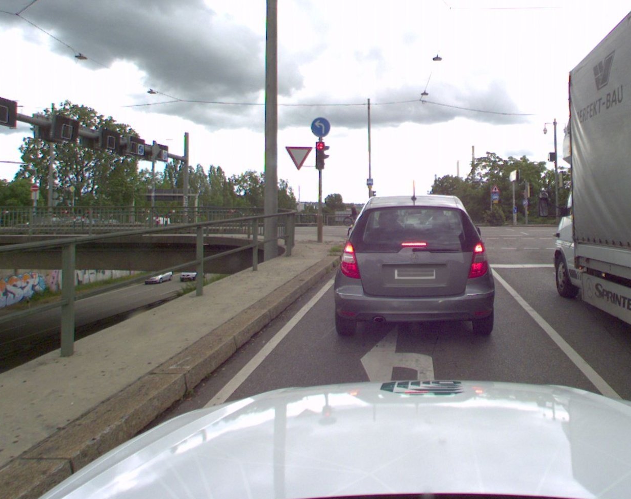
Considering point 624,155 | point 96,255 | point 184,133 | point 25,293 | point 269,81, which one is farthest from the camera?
point 25,293

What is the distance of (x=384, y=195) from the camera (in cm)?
556

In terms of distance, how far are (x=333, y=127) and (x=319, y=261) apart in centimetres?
618

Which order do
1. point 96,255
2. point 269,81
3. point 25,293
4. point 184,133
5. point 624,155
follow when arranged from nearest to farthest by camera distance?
point 624,155 → point 269,81 → point 96,255 → point 184,133 → point 25,293

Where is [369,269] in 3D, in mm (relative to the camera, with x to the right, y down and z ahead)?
(613, 197, 5233)

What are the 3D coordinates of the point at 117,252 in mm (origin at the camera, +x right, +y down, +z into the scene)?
(-6992, -26, 20373)

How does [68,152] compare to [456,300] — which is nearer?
[456,300]

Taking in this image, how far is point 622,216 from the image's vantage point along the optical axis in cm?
424

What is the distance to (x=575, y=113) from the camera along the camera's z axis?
5421mm

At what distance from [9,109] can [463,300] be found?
26611 millimetres

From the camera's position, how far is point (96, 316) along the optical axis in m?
41.5

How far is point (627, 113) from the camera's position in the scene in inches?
156

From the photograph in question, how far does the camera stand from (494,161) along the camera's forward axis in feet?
232

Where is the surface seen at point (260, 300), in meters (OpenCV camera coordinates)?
(-0.62, 0.63, 6.83)

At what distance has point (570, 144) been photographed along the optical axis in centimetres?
619

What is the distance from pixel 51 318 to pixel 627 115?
147 ft

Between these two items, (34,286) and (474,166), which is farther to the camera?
(474,166)

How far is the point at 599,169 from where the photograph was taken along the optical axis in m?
4.56

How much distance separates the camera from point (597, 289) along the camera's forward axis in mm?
5320

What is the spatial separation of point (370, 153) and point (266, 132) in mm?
34954

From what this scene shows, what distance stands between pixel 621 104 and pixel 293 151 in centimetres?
1202

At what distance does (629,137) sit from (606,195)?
0.82 meters

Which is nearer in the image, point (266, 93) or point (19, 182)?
point (266, 93)
